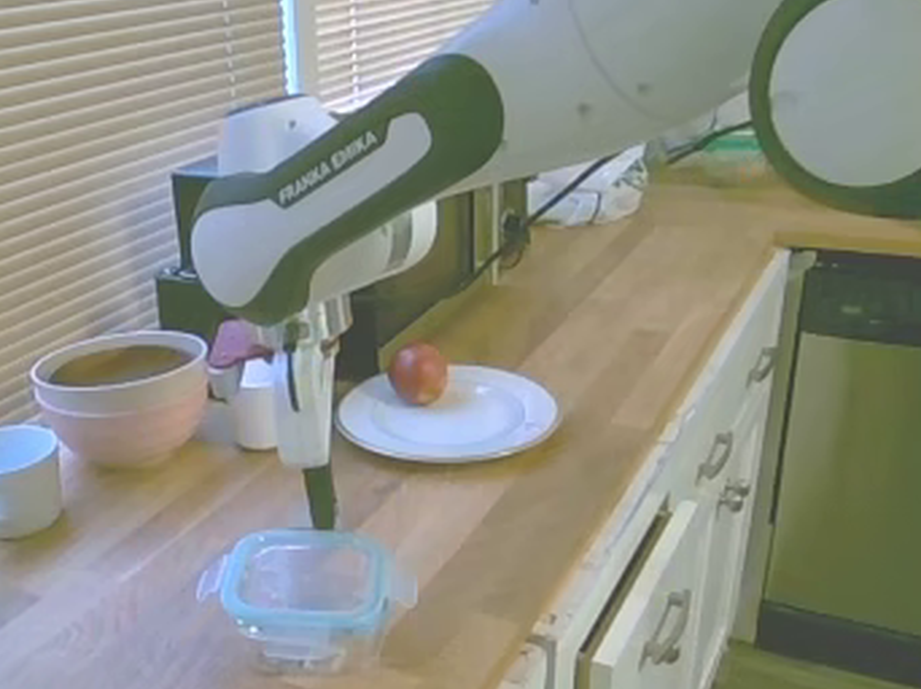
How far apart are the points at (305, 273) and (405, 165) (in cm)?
10.6
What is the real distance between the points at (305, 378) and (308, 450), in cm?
5.4
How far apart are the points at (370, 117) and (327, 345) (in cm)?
28.1
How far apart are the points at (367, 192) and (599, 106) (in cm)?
13.0
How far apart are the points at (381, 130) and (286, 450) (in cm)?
28.2
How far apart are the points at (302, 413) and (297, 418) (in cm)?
0.6
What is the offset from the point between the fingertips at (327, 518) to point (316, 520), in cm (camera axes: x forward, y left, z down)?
-0.8, 0.9, 0.2
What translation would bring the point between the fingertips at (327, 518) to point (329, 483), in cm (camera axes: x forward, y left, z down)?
-3.1, -0.2, -3.1
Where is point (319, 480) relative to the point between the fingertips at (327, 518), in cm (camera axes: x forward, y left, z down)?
-3.2, 0.7, -3.4
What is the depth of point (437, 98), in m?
0.539
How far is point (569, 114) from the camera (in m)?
0.527
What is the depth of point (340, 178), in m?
0.593
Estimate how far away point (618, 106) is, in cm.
51.7
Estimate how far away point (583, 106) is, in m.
0.522
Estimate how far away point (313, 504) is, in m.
0.900
